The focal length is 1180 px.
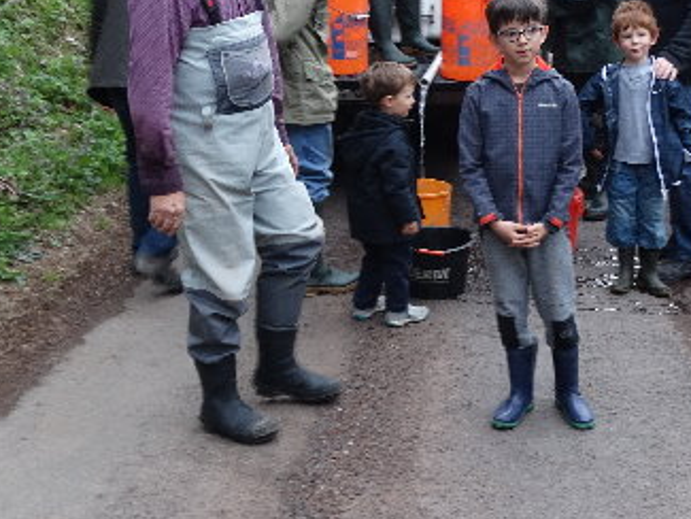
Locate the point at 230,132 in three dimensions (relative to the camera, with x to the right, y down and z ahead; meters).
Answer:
(-0.45, -0.51, 4.82)

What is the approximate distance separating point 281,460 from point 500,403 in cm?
111

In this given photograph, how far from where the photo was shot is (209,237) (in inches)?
193

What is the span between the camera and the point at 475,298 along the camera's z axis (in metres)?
6.84

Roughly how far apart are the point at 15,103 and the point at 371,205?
3908mm

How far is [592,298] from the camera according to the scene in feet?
22.1

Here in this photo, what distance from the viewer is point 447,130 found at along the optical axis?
892 centimetres

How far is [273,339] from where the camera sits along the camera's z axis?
5.38 meters

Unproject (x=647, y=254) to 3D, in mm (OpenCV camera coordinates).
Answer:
(1753, -30, 6725)

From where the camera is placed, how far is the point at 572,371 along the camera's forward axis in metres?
5.21

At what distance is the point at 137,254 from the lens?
711 cm

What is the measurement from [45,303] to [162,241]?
720 mm

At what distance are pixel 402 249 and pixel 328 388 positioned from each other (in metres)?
1.15

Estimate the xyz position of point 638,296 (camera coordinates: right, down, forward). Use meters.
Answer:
(1.71, 0.22, 6.75)

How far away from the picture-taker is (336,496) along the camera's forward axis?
15.3 ft

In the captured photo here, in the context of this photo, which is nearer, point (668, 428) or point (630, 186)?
point (668, 428)

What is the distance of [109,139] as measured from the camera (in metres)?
9.10

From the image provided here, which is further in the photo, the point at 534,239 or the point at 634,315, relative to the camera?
the point at 634,315

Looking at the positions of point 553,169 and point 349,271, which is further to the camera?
point 349,271

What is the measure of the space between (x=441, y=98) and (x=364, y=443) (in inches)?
139

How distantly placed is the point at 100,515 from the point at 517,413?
5.91ft
